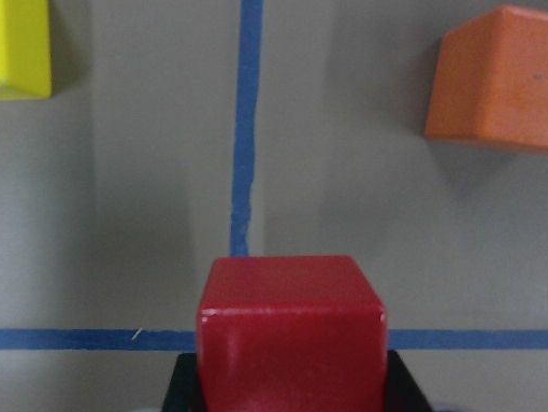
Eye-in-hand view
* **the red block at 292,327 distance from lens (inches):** 5
